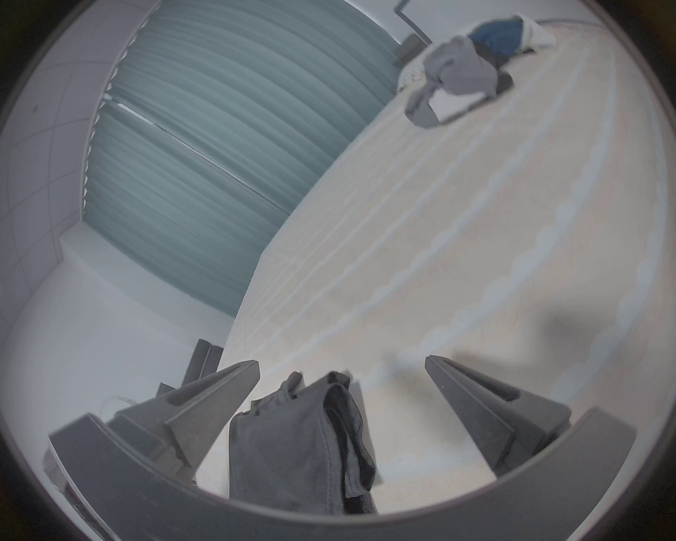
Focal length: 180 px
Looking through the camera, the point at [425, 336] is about 13 centimeters away.
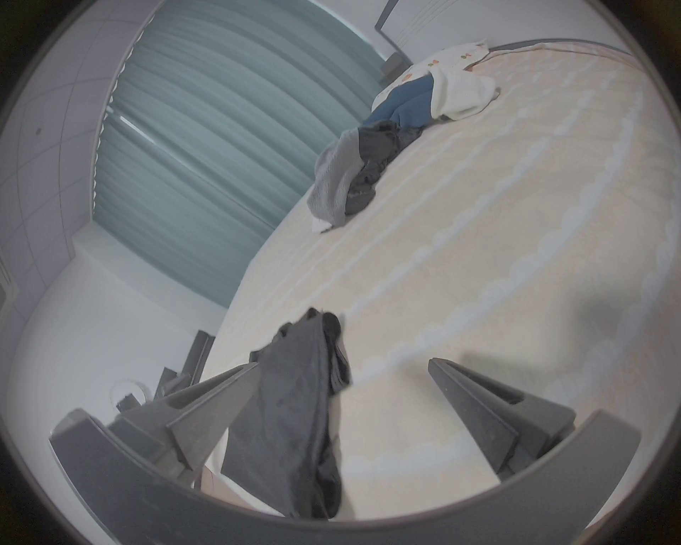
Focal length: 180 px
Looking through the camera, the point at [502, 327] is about 9 centimeters away.
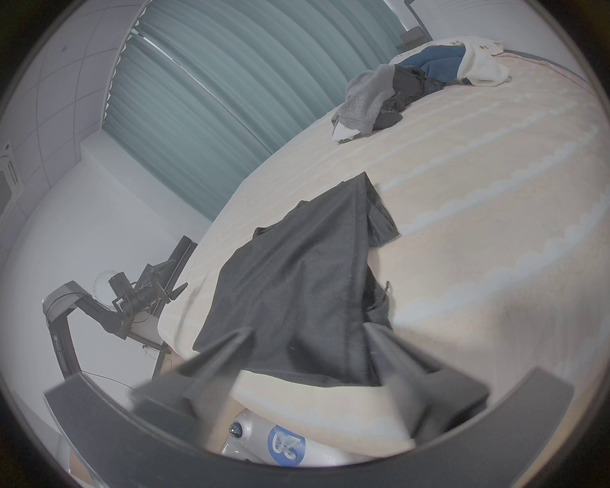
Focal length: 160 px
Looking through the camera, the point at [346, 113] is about 29 centimeters away.
